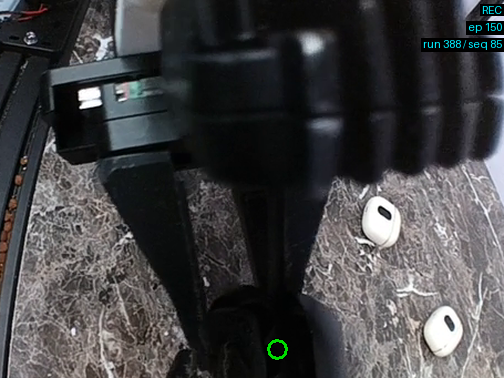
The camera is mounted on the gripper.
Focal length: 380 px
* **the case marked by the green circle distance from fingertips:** 29 mm
